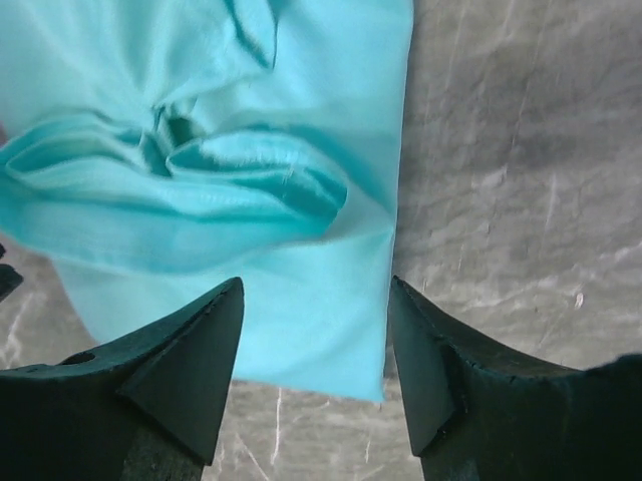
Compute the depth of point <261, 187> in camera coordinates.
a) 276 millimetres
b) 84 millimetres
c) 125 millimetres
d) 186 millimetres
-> d
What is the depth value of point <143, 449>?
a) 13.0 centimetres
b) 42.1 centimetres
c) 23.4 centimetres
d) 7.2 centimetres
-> d
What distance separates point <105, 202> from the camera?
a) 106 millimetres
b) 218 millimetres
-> b
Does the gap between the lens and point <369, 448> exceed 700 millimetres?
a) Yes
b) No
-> b
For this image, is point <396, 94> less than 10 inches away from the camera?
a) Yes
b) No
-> a
